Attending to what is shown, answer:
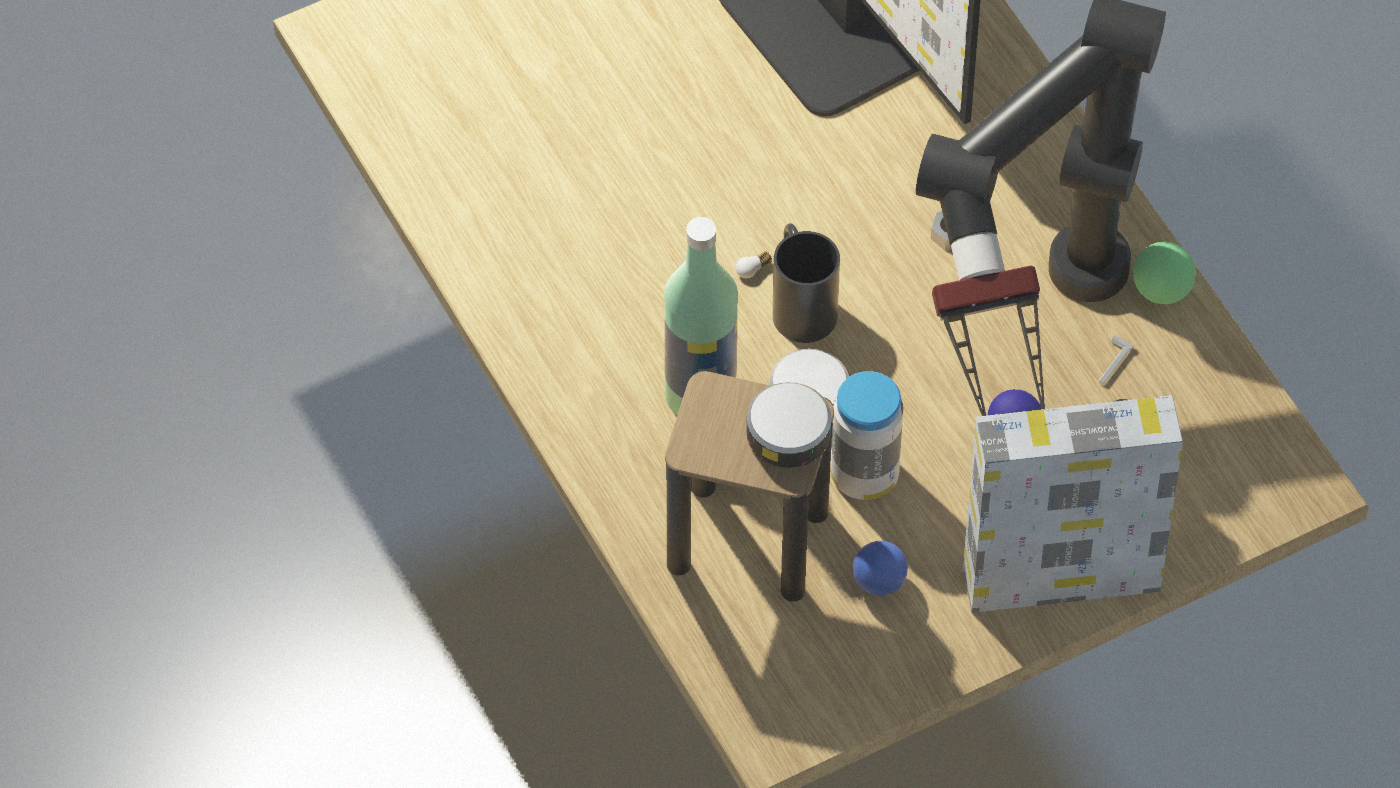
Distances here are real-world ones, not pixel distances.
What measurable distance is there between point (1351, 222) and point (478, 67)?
1.25m

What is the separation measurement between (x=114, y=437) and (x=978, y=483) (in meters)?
1.43

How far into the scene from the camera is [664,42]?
5631 millimetres

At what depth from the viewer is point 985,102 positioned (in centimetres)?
558.7

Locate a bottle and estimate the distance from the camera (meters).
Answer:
[699,315], 5.194 meters

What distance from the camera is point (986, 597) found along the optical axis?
5.20 meters

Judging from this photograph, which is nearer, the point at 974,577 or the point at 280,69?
the point at 974,577

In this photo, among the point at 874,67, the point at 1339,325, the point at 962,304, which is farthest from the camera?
the point at 1339,325

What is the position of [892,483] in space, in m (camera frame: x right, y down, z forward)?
(0.201, 0.093, 5.294)

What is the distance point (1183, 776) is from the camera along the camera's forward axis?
19.184 feet

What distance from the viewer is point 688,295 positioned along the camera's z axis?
518.4cm

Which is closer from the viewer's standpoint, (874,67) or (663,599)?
(663,599)

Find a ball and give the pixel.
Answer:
[1164,272]

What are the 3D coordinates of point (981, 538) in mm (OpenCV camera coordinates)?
(283, 145, 5105)

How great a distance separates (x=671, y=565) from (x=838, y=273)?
0.37m

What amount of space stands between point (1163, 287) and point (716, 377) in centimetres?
54.6

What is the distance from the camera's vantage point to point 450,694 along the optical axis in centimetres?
590.4

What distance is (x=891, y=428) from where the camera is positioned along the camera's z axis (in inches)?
204.67

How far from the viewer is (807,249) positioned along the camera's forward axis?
5.38 meters
